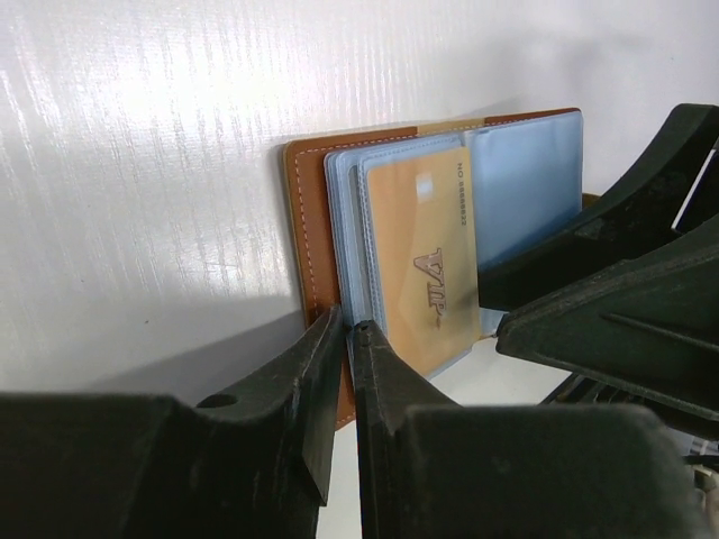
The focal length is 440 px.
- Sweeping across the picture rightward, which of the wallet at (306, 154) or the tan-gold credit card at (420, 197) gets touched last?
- the tan-gold credit card
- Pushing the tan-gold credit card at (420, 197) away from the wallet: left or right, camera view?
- right
